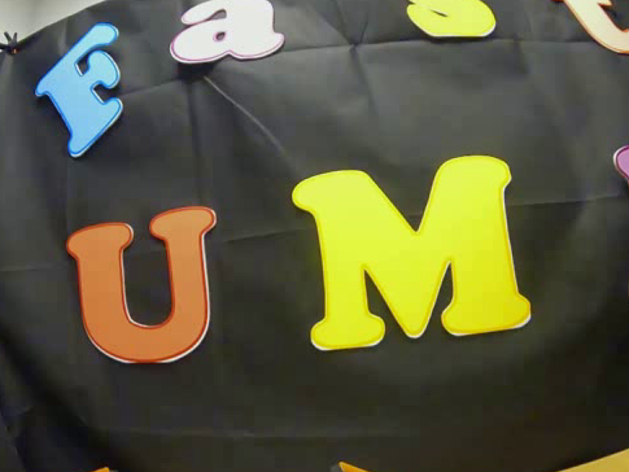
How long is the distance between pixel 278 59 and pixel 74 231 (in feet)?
1.707

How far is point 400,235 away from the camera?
22.78 inches

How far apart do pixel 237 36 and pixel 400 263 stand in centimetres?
54.8

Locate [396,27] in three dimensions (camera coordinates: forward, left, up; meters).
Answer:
(0.664, -0.167, 0.433)

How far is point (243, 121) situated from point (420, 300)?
1.376ft

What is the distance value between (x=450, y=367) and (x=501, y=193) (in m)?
0.296

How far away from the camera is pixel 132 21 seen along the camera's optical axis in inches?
29.70

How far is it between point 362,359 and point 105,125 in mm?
667

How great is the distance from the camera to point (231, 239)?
0.629 m

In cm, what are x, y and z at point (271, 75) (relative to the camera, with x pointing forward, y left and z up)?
(66.9, 6.0, 31.6)

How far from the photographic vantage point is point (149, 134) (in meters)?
0.696

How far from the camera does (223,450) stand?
0.581 metres

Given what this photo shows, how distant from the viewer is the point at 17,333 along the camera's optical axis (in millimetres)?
633

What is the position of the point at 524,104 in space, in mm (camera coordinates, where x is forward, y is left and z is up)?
(614, -366, 264)

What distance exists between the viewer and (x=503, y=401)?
55.0cm

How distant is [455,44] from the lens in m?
0.649

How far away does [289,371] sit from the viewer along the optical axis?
581 mm

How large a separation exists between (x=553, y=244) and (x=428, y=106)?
303 millimetres
